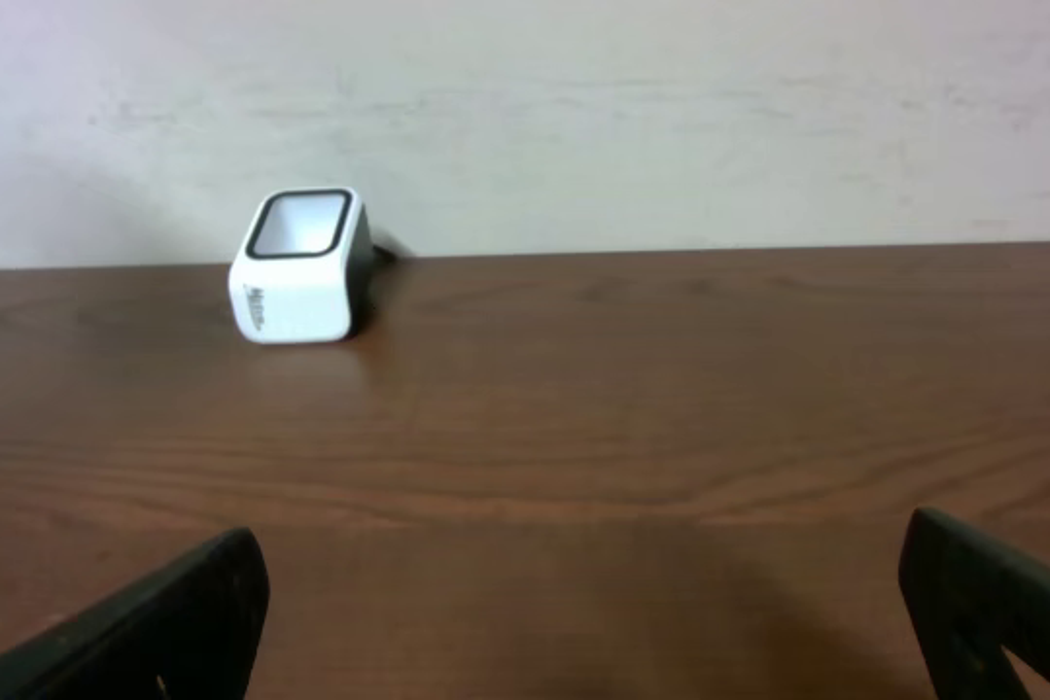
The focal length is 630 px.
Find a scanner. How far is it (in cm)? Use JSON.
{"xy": [304, 265], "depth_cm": 45.4}
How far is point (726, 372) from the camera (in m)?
0.43
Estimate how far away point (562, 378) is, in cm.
43.6
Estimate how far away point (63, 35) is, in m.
0.51
